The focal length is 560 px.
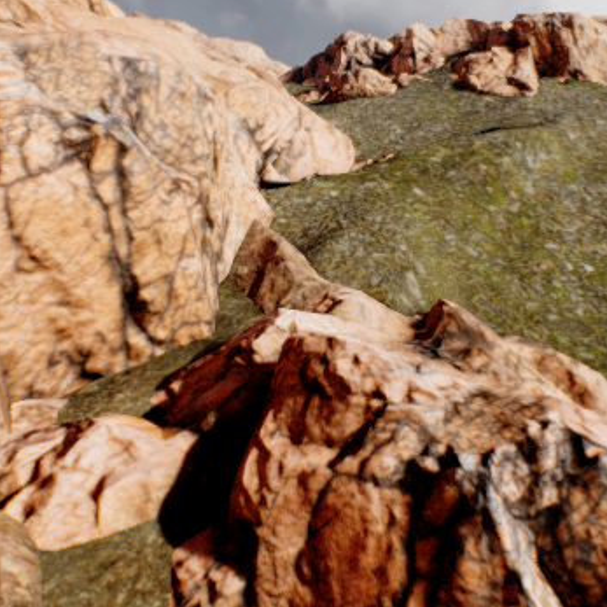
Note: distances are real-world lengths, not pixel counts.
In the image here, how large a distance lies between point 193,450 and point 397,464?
8890mm

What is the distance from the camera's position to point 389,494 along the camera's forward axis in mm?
16956

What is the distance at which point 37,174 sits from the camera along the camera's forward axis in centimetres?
2191

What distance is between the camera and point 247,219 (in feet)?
127

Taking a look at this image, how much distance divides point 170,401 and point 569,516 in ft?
54.1

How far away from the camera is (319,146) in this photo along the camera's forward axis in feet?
165

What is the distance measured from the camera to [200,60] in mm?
43004

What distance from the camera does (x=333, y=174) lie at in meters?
50.8

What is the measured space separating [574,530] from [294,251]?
24.4 metres

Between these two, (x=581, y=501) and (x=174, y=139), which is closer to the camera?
(x=581, y=501)

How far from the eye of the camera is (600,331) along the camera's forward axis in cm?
3560

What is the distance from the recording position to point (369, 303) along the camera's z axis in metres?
31.4

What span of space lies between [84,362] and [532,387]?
20.4m

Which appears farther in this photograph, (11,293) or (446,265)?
(446,265)

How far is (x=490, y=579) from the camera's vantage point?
49.0 ft

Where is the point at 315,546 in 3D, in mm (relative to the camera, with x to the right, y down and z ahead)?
(434, 6772, 17397)

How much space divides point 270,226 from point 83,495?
24.7 m

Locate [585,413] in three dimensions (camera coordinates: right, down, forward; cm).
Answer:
(919, 344, 1848)

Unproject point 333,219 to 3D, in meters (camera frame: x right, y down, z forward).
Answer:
(2.31, -6.44, 41.03)

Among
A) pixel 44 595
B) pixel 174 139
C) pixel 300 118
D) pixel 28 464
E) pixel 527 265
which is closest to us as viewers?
pixel 44 595

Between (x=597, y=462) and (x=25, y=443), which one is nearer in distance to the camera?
(x=597, y=462)

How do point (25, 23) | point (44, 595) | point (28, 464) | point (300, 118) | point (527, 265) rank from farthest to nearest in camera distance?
1. point (300, 118)
2. point (527, 265)
3. point (25, 23)
4. point (28, 464)
5. point (44, 595)

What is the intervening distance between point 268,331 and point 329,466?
8.75 metres
